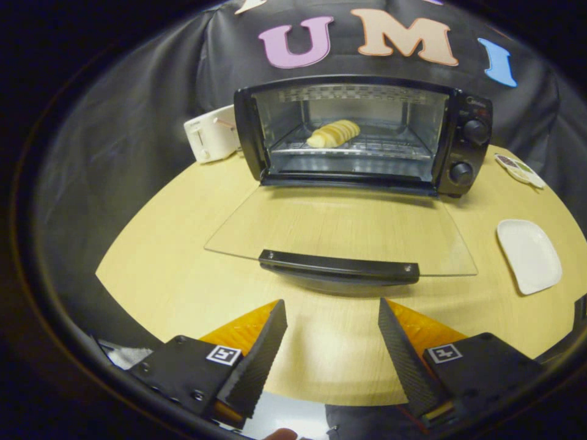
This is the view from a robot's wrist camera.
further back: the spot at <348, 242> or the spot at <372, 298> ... The spot at <348, 242>.
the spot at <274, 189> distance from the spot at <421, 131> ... 287 mm.
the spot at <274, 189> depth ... 354 mm.
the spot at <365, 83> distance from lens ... 168 mm.
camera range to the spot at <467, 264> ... 161 mm.
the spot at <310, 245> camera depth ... 238 mm.
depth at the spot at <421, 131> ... 261 mm.
